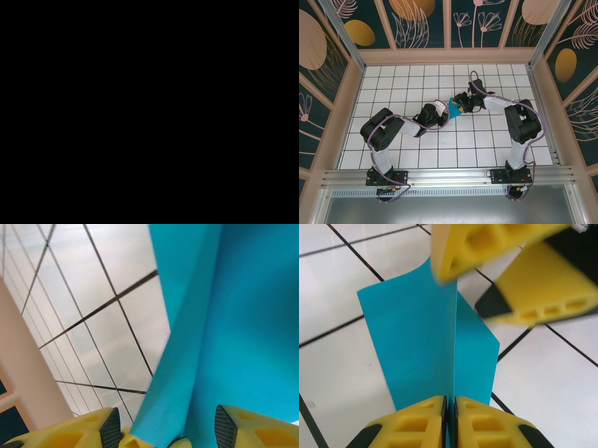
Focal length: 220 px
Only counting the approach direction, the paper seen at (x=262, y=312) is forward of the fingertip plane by 3.2 cm.
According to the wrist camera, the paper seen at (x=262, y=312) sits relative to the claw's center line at 3.6 cm up.
